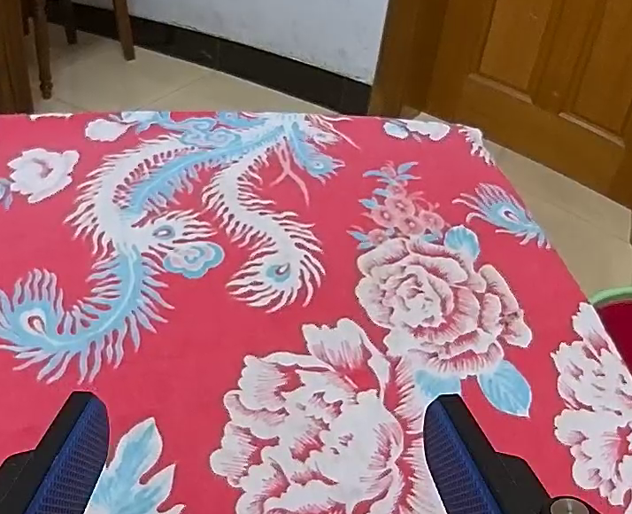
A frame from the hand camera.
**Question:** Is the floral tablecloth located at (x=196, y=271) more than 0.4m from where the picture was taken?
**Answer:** Nope

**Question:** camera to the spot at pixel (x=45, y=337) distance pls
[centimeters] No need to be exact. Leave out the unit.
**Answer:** 28

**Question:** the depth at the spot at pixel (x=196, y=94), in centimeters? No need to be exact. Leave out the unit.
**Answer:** 169

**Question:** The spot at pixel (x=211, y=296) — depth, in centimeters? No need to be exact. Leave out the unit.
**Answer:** 32

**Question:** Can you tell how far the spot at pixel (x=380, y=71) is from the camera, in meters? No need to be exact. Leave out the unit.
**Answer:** 1.53

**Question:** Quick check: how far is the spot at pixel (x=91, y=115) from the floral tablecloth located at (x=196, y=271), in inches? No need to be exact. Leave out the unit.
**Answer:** 9

